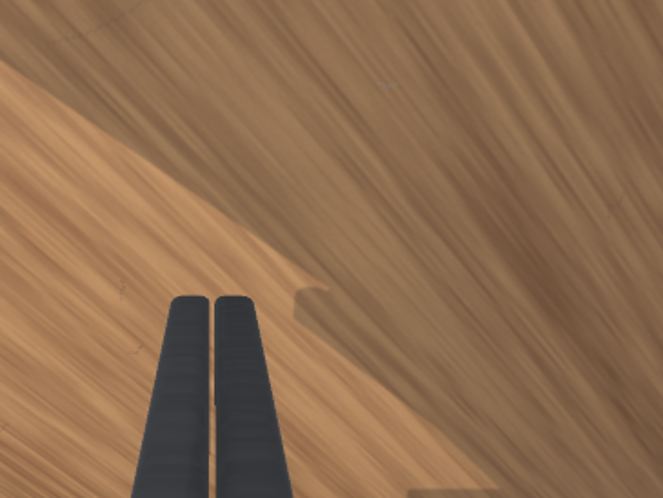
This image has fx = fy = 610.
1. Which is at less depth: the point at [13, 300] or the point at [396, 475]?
The point at [13, 300]
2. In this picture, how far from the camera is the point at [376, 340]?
148 mm
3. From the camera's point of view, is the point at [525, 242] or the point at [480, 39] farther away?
The point at [525, 242]
